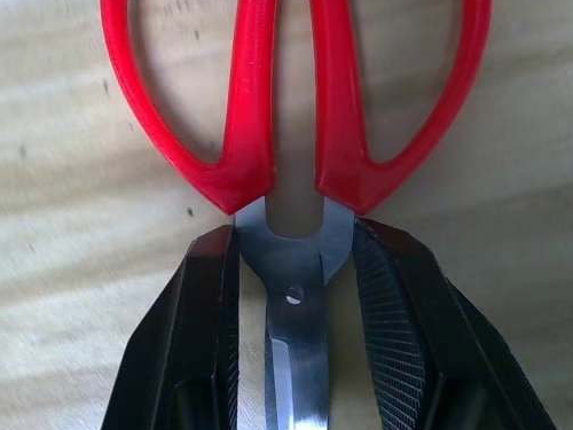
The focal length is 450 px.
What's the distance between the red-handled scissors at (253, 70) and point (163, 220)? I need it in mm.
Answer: 40 millimetres.
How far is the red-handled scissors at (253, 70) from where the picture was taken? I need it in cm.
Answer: 10 centimetres.
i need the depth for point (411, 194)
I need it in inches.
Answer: 4 inches.
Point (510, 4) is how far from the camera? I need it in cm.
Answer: 10 centimetres.
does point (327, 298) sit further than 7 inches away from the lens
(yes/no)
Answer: No.
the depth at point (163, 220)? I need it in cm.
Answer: 10 centimetres.
